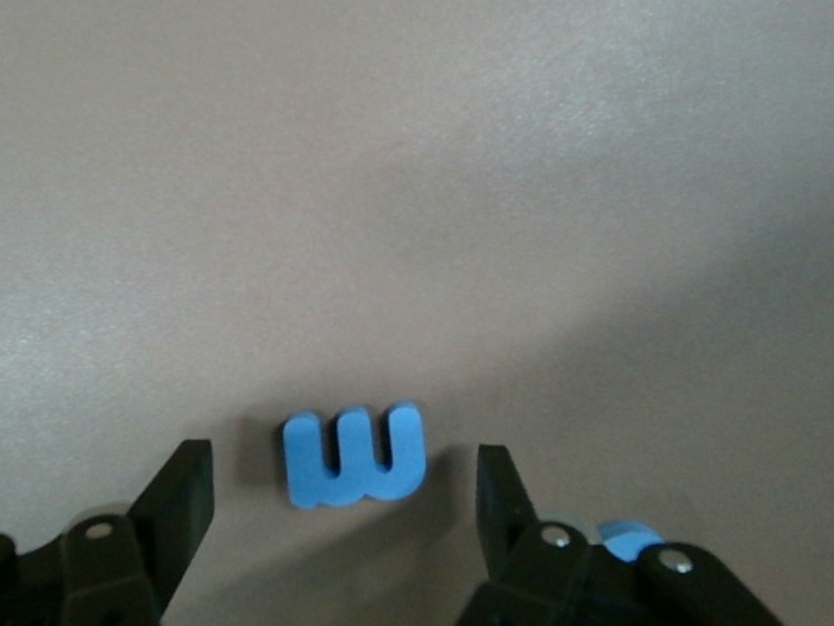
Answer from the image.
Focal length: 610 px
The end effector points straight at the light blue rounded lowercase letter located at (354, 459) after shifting 0 centimeters right and 1 centimeter up.
